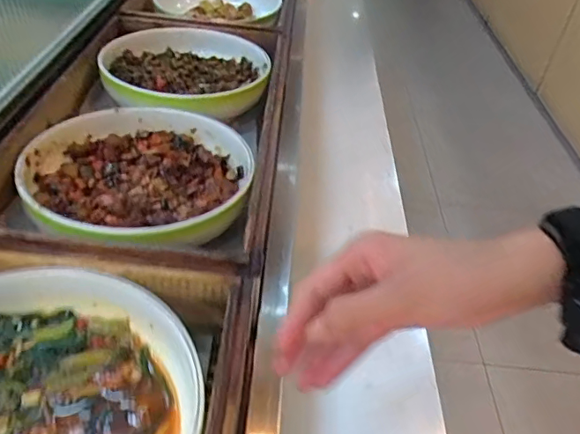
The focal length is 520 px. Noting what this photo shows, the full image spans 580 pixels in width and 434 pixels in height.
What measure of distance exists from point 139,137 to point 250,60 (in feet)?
0.86

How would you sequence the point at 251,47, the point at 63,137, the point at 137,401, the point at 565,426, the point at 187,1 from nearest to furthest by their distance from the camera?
the point at 137,401 → the point at 63,137 → the point at 251,47 → the point at 187,1 → the point at 565,426

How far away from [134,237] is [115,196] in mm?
128

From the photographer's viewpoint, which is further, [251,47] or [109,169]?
[251,47]

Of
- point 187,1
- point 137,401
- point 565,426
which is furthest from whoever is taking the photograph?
point 565,426

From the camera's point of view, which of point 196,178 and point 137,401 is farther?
point 196,178

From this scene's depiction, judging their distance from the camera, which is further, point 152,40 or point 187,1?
point 187,1

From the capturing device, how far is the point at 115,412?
37.1cm

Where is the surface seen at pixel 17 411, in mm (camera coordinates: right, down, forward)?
(-198, 142, 377)

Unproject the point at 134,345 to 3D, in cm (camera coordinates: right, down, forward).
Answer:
(-12.7, 10.5, 42.5)

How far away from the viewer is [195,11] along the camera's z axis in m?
1.06

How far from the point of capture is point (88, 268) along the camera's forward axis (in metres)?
0.43

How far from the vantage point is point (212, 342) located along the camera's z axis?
470mm

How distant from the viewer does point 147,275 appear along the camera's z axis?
0.44 metres

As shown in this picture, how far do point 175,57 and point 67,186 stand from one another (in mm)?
361

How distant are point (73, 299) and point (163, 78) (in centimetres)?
46.1

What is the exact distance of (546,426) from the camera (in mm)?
1311

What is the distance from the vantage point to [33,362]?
1.302ft

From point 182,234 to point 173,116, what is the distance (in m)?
0.24

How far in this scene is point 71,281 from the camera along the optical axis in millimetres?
430

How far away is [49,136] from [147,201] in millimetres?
146

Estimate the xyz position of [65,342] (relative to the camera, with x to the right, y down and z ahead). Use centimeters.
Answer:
(-18.3, 10.3, 42.4)

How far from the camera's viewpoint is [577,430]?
1.30m
